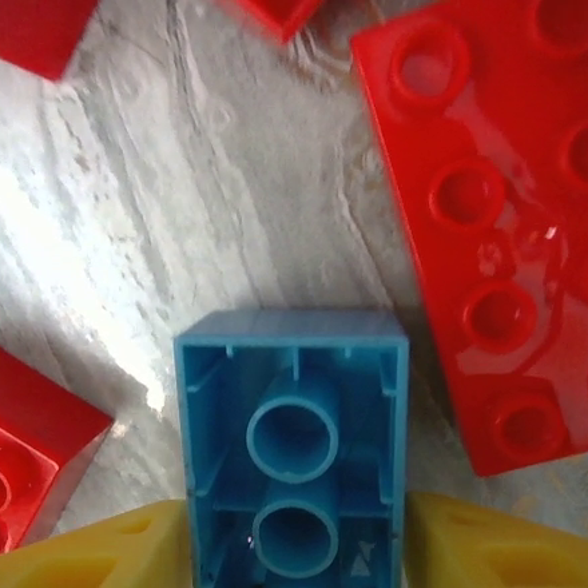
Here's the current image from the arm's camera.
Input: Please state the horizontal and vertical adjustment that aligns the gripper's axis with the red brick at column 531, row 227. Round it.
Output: right 3 cm; up 5 cm
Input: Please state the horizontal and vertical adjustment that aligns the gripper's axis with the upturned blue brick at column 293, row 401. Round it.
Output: left 0 cm; up 3 cm
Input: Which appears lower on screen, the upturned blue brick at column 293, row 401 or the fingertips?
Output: the fingertips
